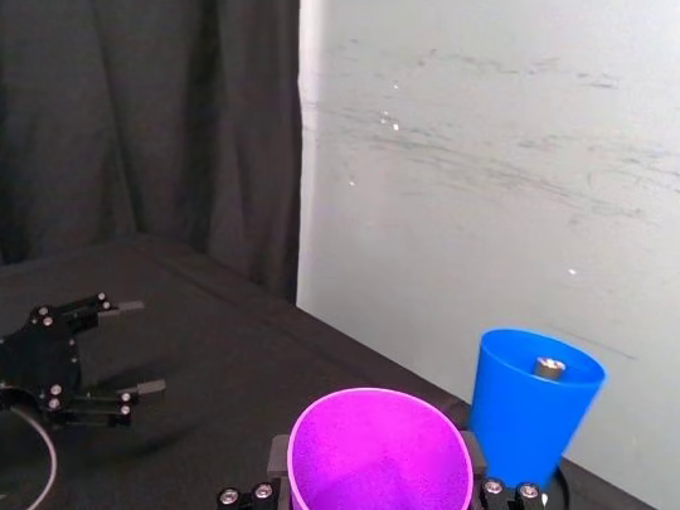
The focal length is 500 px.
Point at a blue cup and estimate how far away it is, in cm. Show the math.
Location: (527, 416)
Edge pixels: (476, 381), (572, 433)
Size in the image = √((572 - 476)² + (433 - 381)²) = 109 px
Physical size ≈ 5.3 cm
Distance = focal length · physical size / size in the image = 500 · 5.3 / 109 = 24.3 cm
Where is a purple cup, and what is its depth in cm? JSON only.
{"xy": [378, 464], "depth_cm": 17.3}
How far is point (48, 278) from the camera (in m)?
0.669
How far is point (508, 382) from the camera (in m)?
0.239
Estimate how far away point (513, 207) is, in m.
0.695
